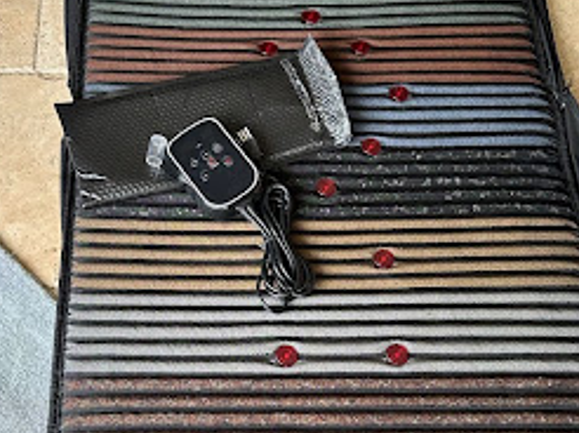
* **length estimate for the black carrying pouch @ (229, 97):** 1.1 feet
* **the black carrying pouch @ (229, 97) width, estimated:** 0.5 feet
